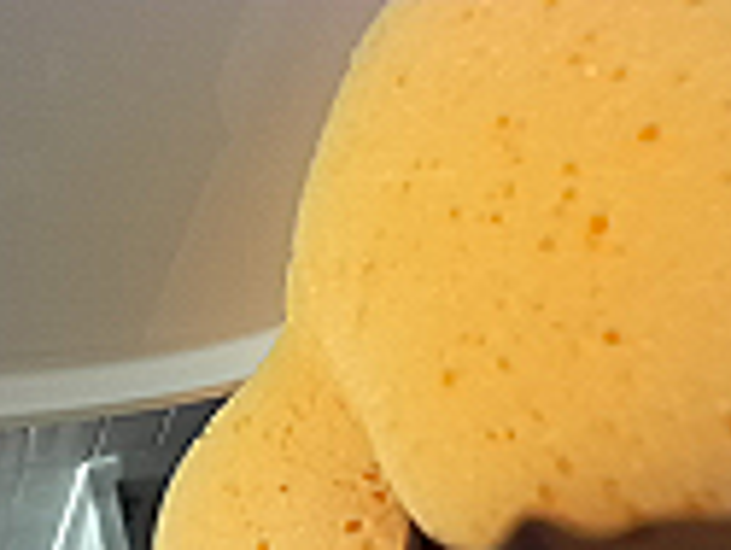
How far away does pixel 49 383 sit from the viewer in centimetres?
18.1

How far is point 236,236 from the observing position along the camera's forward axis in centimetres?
18.3

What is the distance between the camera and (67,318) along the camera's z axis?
0.583ft

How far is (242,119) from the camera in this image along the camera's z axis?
163 millimetres

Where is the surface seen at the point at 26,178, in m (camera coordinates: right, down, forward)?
(-0.101, -0.029, 0.152)

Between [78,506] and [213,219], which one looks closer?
[213,219]

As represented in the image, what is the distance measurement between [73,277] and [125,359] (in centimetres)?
3.7

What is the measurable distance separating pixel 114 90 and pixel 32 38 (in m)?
0.022

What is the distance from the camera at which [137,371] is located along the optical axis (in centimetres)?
19.1

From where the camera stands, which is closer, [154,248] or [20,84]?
[20,84]

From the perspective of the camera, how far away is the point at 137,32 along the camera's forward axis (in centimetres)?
14.2

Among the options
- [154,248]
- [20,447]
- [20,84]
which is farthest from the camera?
[20,447]

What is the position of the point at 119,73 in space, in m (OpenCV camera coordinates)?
(-0.070, -0.057, 0.146)

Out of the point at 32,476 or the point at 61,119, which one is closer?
the point at 61,119

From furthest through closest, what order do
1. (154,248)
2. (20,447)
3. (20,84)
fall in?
1. (20,447)
2. (154,248)
3. (20,84)

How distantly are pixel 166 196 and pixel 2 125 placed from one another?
0.047 metres

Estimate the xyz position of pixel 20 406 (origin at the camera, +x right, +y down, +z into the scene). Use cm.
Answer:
(-11.8, 4.5, 17.5)

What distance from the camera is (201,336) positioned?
199 millimetres

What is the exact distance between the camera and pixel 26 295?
16.9 cm

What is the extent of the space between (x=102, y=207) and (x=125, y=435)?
62.9 cm

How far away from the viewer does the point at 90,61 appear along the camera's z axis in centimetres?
14.2

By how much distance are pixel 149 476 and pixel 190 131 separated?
695mm
